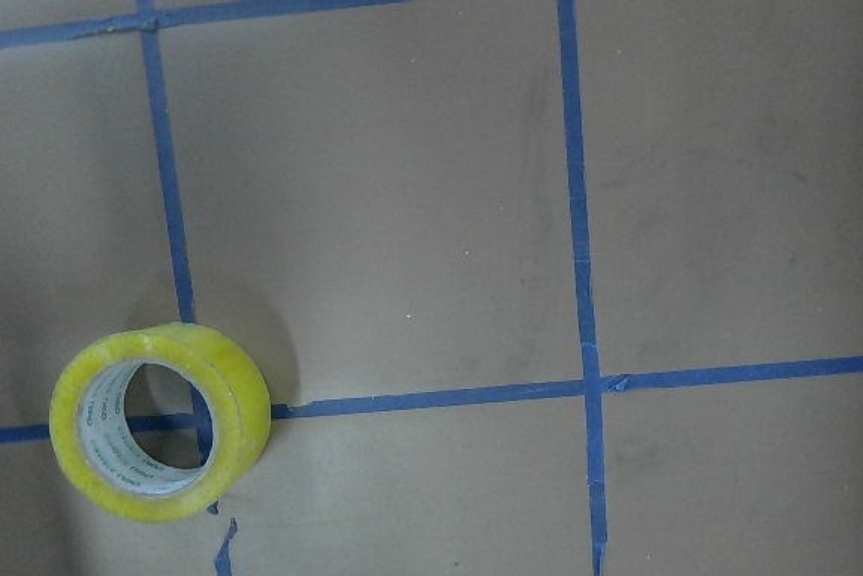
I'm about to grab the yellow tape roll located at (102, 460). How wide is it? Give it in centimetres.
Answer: Maybe 12.1 centimetres.
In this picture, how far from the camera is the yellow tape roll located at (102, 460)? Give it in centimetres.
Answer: About 41.0 centimetres.
